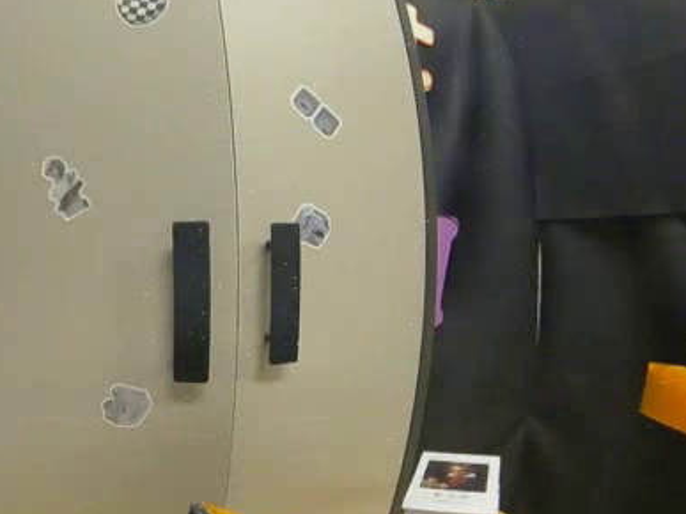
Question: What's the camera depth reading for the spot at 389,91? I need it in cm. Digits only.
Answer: 58.3

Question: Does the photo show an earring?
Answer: no

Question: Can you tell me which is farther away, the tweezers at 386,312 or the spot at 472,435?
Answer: tweezers not visible

